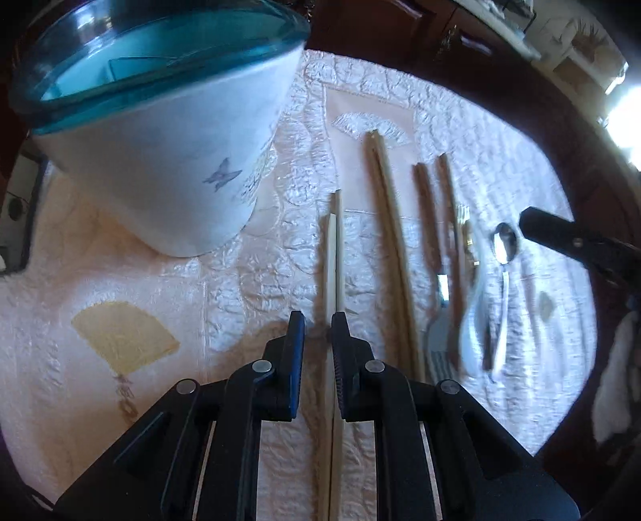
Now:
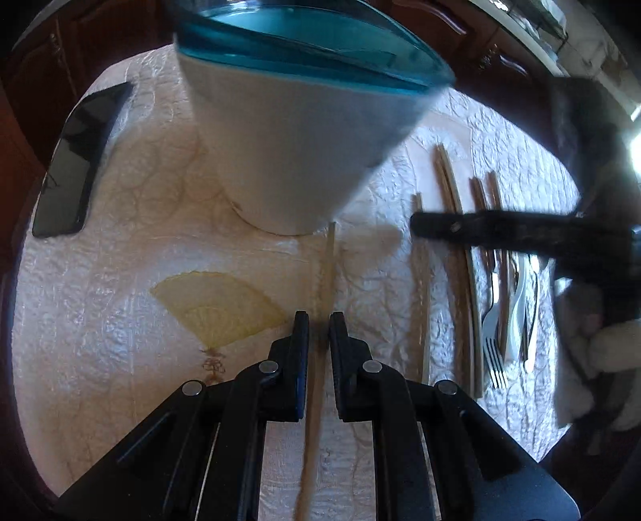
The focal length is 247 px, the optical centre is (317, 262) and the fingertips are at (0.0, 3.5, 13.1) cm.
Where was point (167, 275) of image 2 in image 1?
[83, 306]
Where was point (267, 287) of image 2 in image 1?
[163, 314]
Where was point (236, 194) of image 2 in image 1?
[129, 225]
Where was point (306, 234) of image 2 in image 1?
[201, 254]
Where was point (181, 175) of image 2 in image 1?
[95, 206]
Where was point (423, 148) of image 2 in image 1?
[352, 137]
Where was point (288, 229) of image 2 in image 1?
[186, 250]
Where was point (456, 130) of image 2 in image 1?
[395, 113]
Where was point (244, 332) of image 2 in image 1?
[146, 358]
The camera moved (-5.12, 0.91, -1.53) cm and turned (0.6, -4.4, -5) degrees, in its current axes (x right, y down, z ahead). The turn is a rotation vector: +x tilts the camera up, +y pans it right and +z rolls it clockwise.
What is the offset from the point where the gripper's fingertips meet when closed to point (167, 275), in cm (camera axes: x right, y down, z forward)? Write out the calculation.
Same point in image 1: (83, 306)
Lens distortion: too large to triangulate
Depth by eye: about 12.7 cm
Right of the camera: about -8.9 cm
Down from the camera: about 0.8 cm
From the fingertips = (right, down, depth) - fingertips = (-8.9, 0.8, 12.7) - (0.0, 3.5, 13.1) = (-8.9, -2.7, -0.4) cm
Between the fingers? no
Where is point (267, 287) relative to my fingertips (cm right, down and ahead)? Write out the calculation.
Same point in image 1: (163, 314)
Lens distortion: too large to triangulate
Depth by eye: about 13.9 cm
Right of the camera = (x - centre x) * depth / focal length = (267 - 317) * 13.9 / 247 = -2.8 cm
Down from the camera = (y - centre y) * depth / focal length = (287 - 262) * 13.9 / 247 = 1.4 cm
From the fingertips = (right, down, depth) - fingertips = (-2.8, 1.4, 13.9) - (0.0, 3.5, 13.1) = (-2.8, -2.1, 0.8) cm
Between the fingers? maybe
